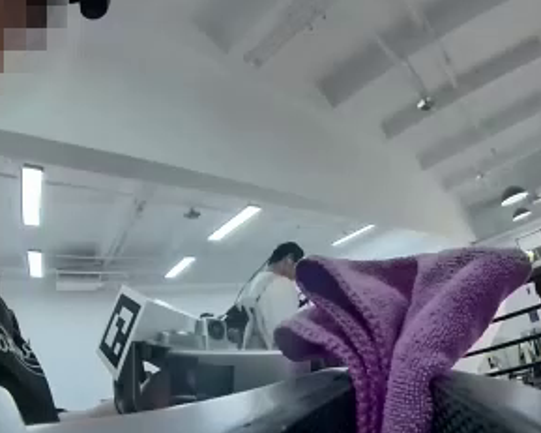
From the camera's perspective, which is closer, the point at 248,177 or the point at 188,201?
the point at 248,177

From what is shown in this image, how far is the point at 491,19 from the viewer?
8.228ft

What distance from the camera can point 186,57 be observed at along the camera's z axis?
2426mm

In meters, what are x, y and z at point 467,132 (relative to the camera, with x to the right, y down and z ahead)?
(3.957, -1.905, 4.851)

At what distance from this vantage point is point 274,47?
2.708 m

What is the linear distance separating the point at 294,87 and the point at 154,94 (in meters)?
1.784

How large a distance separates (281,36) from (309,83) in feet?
3.361

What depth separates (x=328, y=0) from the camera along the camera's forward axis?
221.3 centimetres

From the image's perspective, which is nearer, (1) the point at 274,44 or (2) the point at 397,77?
(1) the point at 274,44

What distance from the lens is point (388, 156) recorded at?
4769 mm

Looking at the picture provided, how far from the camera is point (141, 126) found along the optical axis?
2.030 m

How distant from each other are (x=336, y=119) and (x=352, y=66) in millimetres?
770

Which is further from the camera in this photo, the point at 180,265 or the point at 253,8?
the point at 180,265

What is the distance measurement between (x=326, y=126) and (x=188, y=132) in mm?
1991

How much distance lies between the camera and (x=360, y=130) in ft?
14.055

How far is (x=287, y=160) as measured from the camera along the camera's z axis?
291.9 cm

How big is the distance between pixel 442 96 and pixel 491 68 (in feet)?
3.072

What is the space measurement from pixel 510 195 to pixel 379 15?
4.165 m

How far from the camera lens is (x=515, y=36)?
2.671 m

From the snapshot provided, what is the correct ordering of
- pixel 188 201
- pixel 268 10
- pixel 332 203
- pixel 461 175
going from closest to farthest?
pixel 268 10
pixel 332 203
pixel 188 201
pixel 461 175

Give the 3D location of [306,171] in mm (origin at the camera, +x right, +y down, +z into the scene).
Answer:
(362, -481, 3059)

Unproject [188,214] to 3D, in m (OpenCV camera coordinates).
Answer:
(-1.266, -0.032, 4.642)

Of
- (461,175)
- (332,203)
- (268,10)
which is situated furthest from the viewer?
(461,175)
